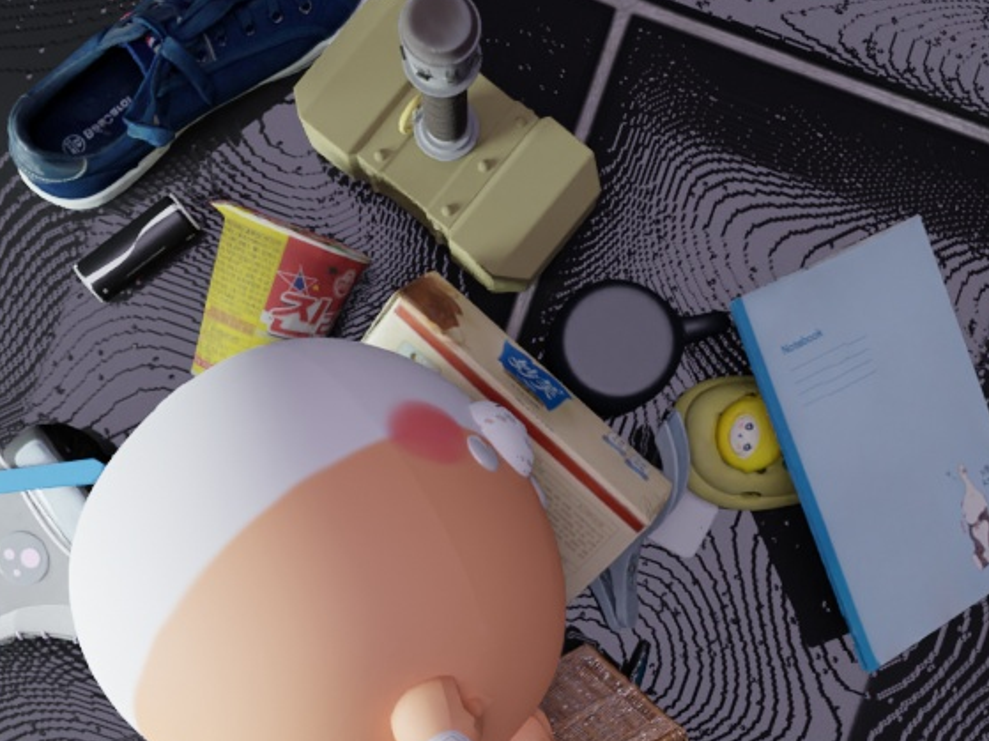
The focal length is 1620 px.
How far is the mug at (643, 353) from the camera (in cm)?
105.8
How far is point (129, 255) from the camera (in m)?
1.053
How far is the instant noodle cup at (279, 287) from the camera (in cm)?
104.9
